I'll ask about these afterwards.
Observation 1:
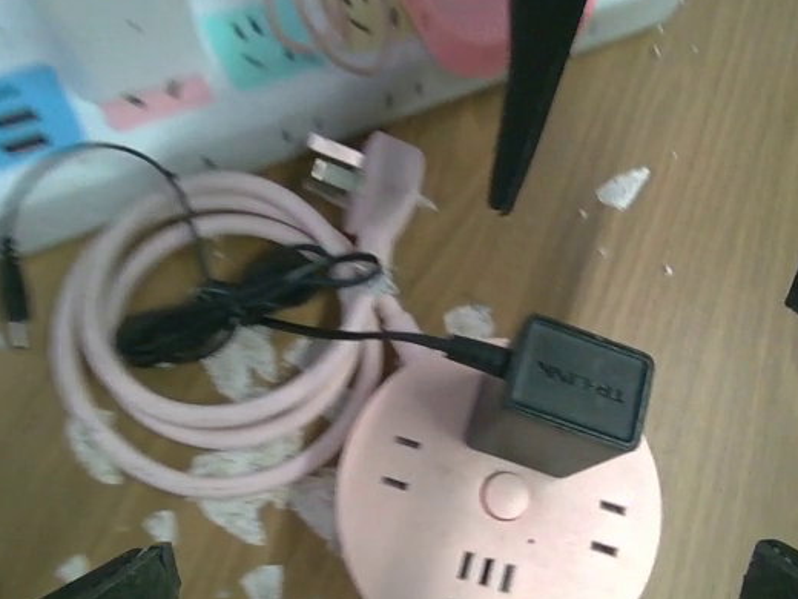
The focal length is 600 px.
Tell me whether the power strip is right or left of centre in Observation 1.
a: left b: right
a: left

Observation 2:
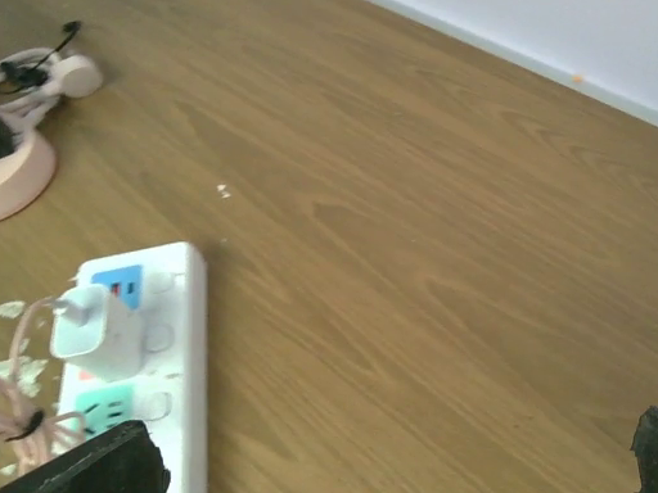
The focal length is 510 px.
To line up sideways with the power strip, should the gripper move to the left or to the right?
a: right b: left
b: left

